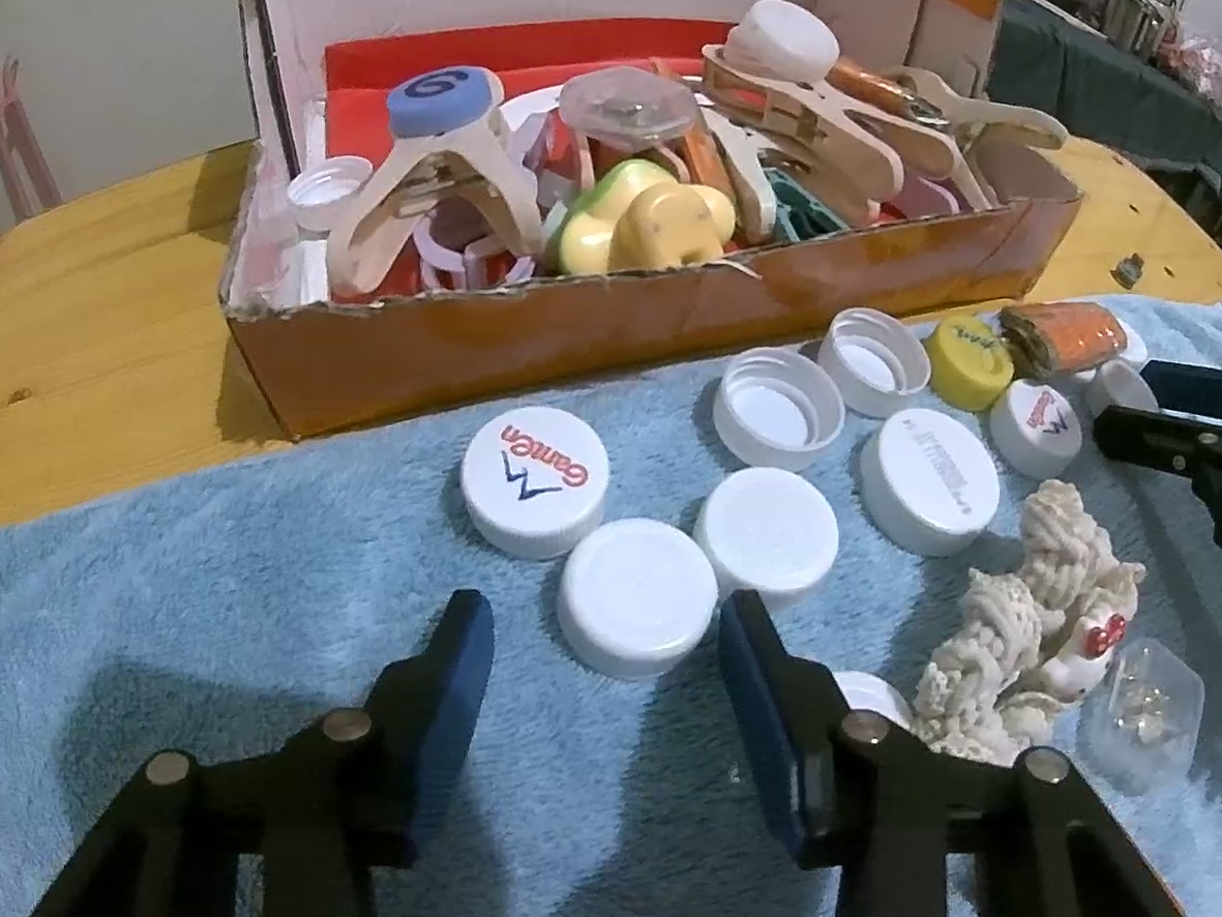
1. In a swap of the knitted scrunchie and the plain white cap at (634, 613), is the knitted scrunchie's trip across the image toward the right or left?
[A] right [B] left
[B]
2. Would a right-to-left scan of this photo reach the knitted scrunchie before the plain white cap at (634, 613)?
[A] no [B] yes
[B]
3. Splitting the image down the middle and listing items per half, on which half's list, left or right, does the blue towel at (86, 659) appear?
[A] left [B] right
[A]
